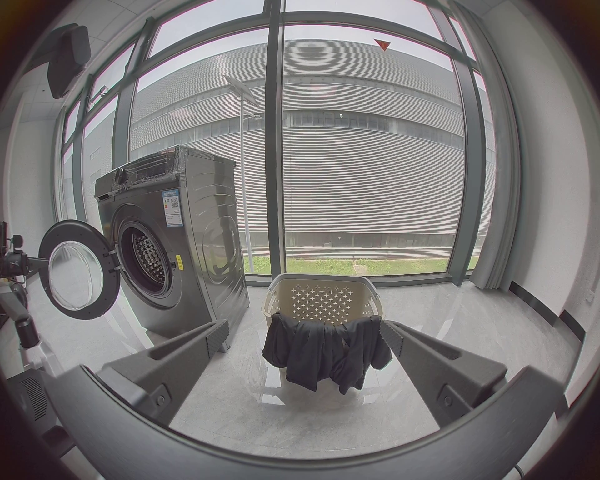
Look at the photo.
Is pixel (x=447, y=262) located more distant from the camera compared to pixel (x=355, y=98)? (yes/no) yes
how far away is pixel (x=394, y=259) from the camera in this shot
Roughly is fine. Tell me briefly. 112 cm from the camera.
Which sits further from the lens, pixel (x=245, y=300) or pixel (x=300, y=352)? Tell me briefly. Probably pixel (x=245, y=300).
